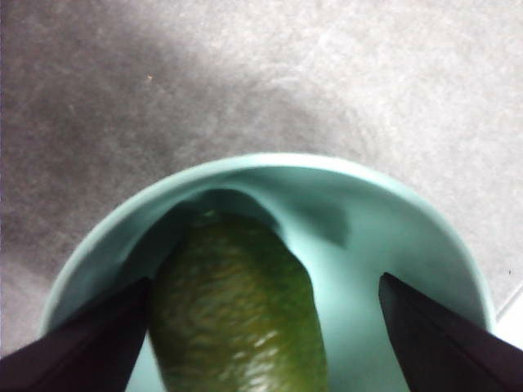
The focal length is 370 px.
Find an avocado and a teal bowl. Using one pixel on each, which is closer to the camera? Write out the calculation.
Avocado: pixel (234, 324), depth ≈ 9.1 cm
Teal bowl: pixel (355, 226), depth ≈ 13.3 cm
Depths: 9.1 < 13.3
Answer: avocado
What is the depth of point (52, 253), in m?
0.142
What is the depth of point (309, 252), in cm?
15.0
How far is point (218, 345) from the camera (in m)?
0.089
